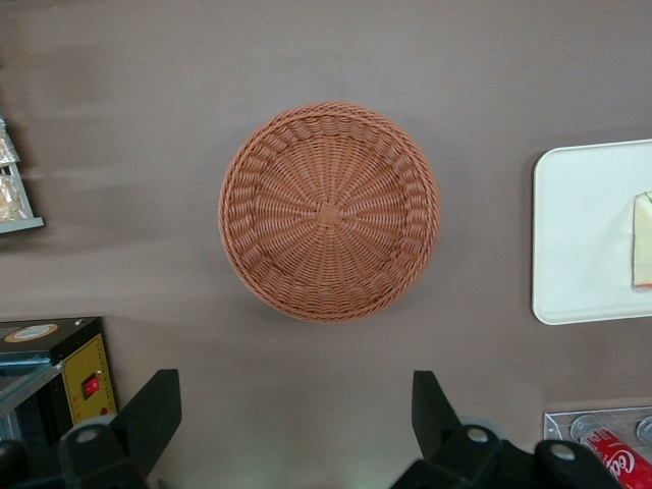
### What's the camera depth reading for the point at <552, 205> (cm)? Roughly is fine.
57cm from the camera.

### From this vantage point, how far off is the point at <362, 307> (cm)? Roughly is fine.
I'd say 56cm.

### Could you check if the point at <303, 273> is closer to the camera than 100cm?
Yes.

